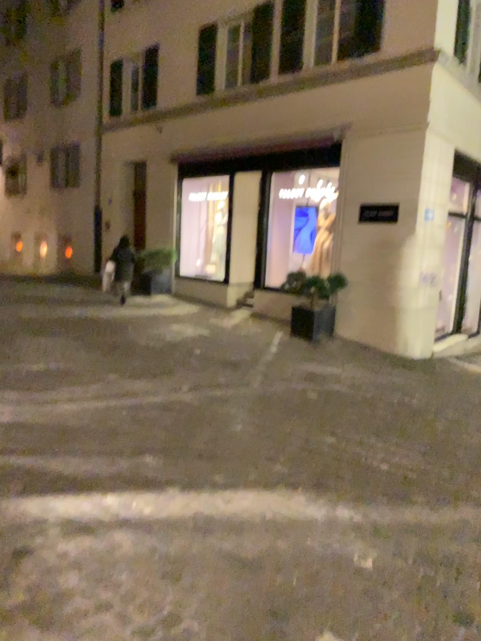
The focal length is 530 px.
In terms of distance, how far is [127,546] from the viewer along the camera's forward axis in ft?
7.95

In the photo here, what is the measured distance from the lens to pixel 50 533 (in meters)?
2.47

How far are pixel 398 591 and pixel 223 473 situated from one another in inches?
54.7

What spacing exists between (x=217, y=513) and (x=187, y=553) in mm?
454

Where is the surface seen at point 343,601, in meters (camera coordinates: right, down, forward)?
(0.43, 1.18, 2.19)

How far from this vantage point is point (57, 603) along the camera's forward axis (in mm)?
1969

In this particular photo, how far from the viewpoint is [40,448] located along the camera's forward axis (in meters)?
3.51

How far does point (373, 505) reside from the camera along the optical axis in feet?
10.5

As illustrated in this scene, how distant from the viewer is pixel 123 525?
2.61 m

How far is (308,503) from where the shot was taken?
312 cm

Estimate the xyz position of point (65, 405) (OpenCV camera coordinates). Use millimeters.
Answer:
(-1458, 771, 4461)

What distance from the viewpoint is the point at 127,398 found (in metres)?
4.86

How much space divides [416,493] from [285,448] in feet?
3.33

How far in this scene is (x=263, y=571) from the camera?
233cm

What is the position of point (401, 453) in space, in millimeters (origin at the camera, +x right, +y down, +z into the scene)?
(1316, 1141, 4355)

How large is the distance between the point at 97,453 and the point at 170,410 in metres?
1.18
